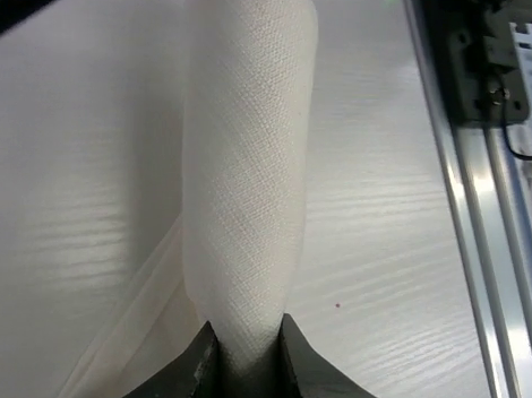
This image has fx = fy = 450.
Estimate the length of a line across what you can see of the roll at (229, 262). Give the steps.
True size ~ 3.4 cm
Edges: (182, 261), (295, 264)
Apparent size = sqrt((295 - 182)**2 + (264 - 261)**2) = 113 px
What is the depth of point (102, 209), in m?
0.16
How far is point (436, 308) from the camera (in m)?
0.23
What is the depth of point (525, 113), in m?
0.27
